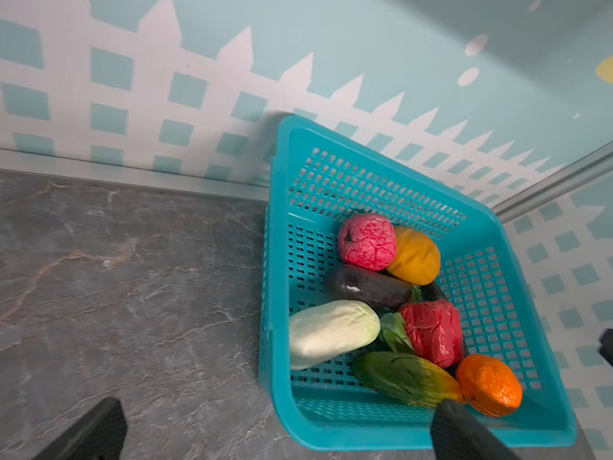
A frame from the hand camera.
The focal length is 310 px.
To push the white-green cabbage away from the gripper, which side of it should your hand go on, right or left, as seen from the camera?
a) left b) right
-> a
Of the gripper's right or left sides in the wrist camera view, which one has the white-green cabbage?
a) right b) left
-> a
